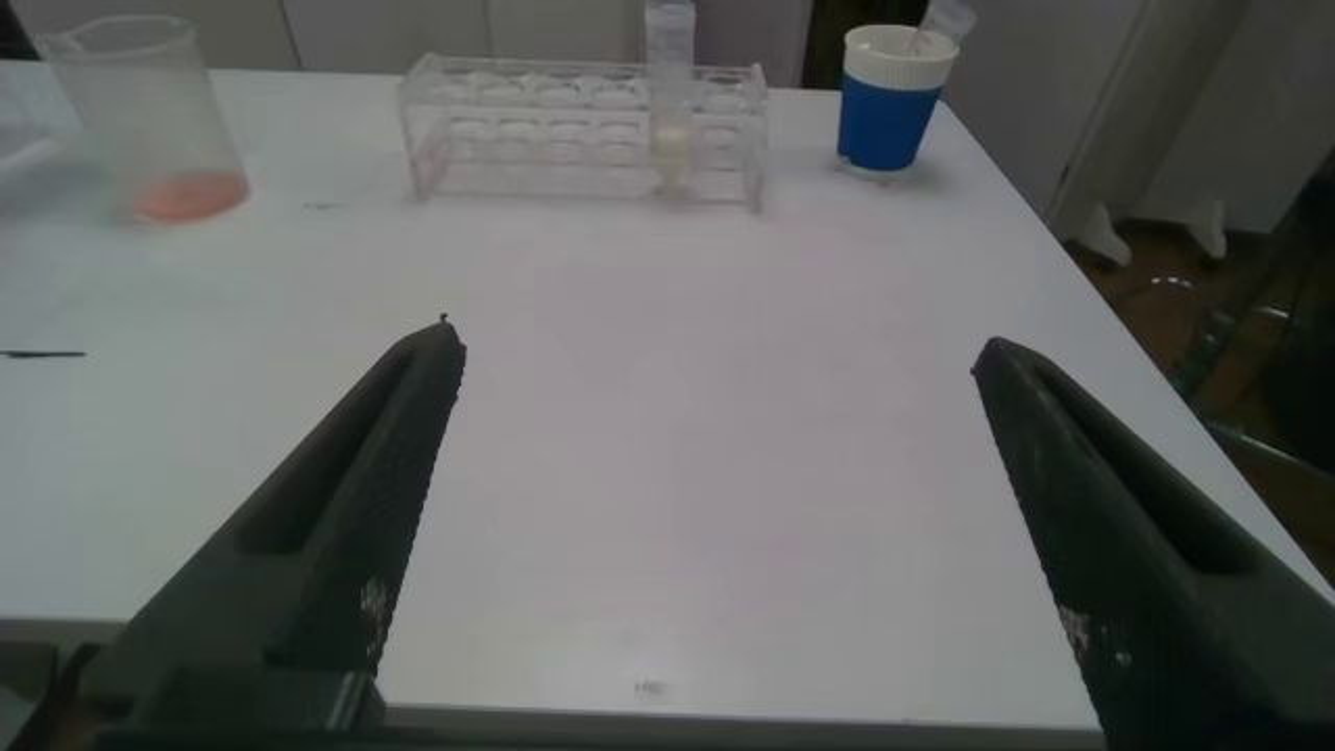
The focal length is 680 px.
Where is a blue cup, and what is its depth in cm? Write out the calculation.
Position in the image: (897, 55)
Edge pixels: (843, 96), (935, 102)
Span in the image = √((935 − 843)² + (102 − 96)²) = 92 px
Physical span ≈ 6.2 cm
Distance = focal length × physical span ÷ span in the image = 680 × 6.2 ÷ 92 = 45.8 cm
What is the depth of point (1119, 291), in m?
1.576
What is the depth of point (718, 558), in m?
0.258
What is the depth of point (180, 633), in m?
0.065
